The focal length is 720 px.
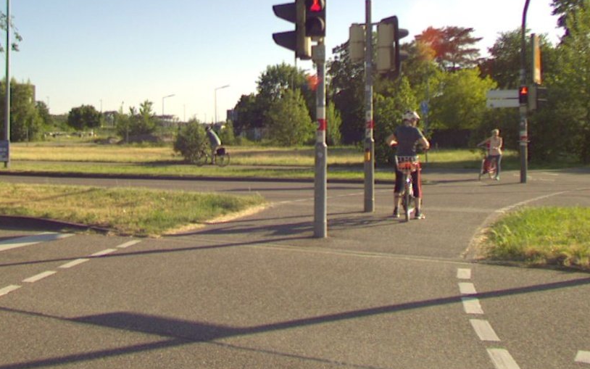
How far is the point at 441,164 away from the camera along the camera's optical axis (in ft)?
109

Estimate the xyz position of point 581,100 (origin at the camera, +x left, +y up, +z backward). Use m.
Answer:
(-12.15, 3.61, -33.27)

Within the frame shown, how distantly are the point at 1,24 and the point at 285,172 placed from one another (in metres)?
14.8

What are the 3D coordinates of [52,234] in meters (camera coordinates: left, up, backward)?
(3.36, -0.69, -9.73)

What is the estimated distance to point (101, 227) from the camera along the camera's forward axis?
32.1 ft

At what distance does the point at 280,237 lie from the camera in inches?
385

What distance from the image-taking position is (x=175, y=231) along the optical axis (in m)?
10.1

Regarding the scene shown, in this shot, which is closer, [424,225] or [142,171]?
[424,225]

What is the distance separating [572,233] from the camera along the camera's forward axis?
30.8 feet

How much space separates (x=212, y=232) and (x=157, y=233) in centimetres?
88

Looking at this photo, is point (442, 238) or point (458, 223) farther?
point (458, 223)

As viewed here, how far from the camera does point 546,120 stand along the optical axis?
32.3 metres

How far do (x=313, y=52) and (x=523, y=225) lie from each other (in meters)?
3.61

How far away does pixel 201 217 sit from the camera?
11.3m

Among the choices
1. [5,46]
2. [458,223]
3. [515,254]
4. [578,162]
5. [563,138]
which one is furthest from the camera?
[578,162]

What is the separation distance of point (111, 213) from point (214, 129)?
809 inches

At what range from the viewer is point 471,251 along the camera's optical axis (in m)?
8.85

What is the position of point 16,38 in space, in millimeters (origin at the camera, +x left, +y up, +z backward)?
(12771, 6476, -31386)

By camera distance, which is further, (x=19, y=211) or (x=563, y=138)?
(x=563, y=138)

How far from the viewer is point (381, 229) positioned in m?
10.6

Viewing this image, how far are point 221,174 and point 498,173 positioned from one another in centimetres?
968

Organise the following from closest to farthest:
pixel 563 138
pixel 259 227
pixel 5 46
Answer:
pixel 259 227 < pixel 5 46 < pixel 563 138

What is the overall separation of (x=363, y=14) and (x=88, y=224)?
576cm
